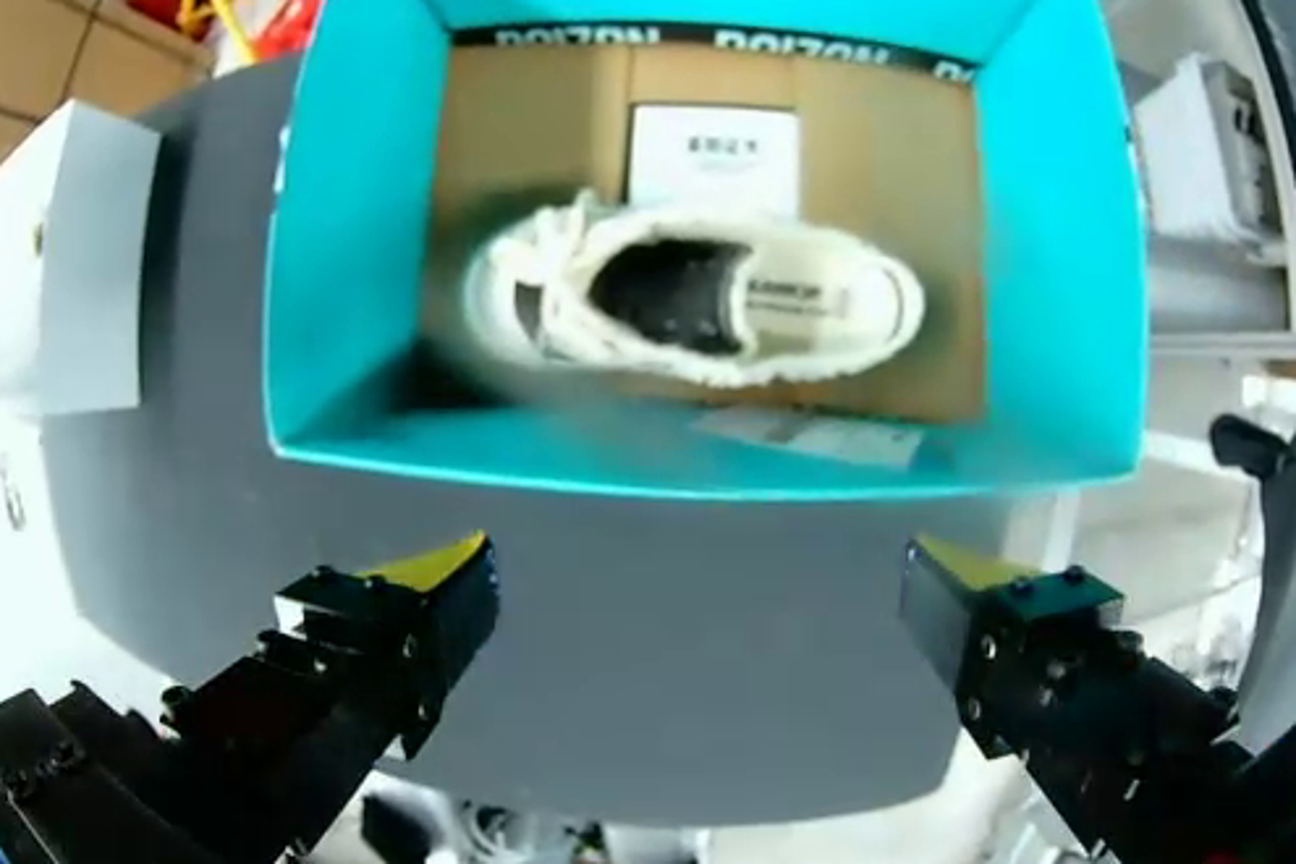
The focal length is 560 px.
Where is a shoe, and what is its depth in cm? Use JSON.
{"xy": [684, 294], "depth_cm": 28.1}
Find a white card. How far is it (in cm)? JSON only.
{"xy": [695, 153], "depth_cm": 34.6}
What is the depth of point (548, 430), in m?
0.272
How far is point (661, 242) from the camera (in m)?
0.288
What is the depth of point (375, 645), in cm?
6.4
